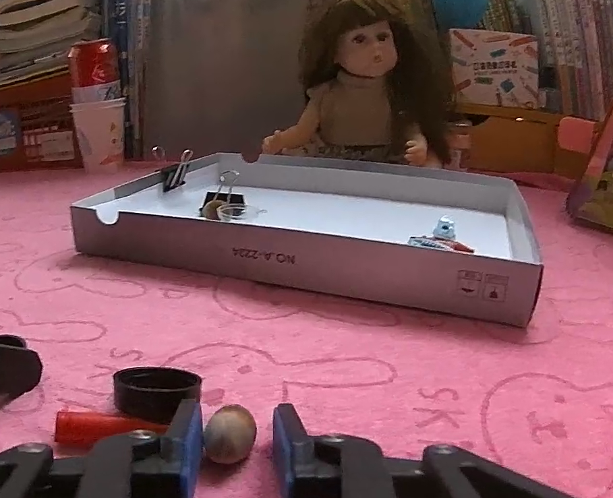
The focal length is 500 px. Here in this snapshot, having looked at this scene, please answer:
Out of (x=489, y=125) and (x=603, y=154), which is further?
(x=489, y=125)

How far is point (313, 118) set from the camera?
0.577 meters

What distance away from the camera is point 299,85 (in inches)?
24.82

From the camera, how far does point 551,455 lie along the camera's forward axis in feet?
0.520

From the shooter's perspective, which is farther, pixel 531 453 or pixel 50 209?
pixel 50 209

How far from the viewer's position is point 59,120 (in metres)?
0.670

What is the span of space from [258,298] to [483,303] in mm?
121

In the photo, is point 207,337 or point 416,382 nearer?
point 416,382

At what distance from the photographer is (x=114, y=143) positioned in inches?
24.71

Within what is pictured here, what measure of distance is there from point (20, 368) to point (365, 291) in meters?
0.177

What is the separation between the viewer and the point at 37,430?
0.161 m

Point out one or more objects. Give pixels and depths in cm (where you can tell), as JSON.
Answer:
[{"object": "red tube", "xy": [98, 426]}, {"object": "brownish round stone", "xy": [230, 434], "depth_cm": 14.4}]

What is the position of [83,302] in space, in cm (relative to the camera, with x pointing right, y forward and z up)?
(-12.4, 26.1, -2.9)

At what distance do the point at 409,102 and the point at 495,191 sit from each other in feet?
0.510

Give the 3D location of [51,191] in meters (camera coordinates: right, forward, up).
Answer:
(-0.299, 0.540, 0.074)

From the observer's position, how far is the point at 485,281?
0.810 feet

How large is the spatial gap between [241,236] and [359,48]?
12.92 inches

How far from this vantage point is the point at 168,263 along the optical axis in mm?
307
